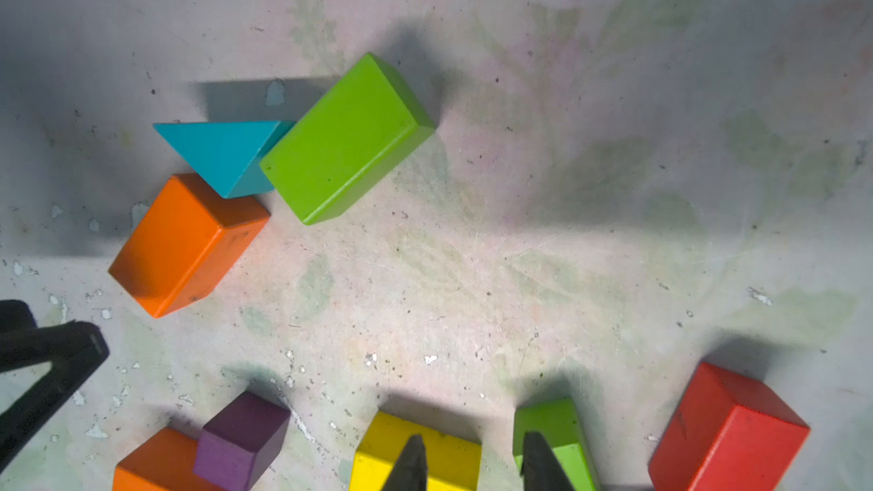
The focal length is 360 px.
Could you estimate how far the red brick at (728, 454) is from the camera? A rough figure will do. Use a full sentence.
The red brick at (728, 454) appears at a camera distance of 0.14 meters.

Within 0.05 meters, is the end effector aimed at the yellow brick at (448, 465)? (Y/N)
N

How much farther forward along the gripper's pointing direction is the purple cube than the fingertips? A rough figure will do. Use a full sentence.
The gripper's remaining advance to be level with the purple cube is 0.06 meters.

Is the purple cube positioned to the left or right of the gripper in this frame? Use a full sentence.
For alignment with the purple cube, the direction of travel is left.

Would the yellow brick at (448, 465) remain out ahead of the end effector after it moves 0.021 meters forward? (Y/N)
Y

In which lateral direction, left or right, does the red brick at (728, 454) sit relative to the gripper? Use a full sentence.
The red brick at (728, 454) is positioned to the gripper's right.

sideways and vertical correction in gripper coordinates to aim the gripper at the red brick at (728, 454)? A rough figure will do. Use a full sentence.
To line the gripper up with the red brick at (728, 454) in its own frame, it should move 0.10 meters to the right and 0.05 meters down.

